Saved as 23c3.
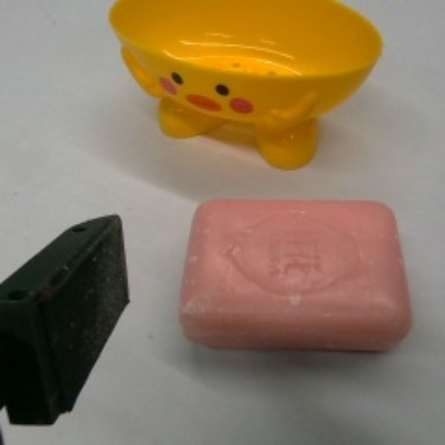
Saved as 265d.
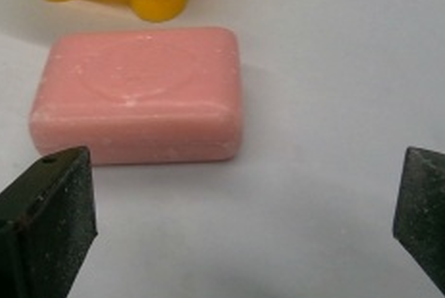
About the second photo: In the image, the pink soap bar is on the left.
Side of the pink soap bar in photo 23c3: right.
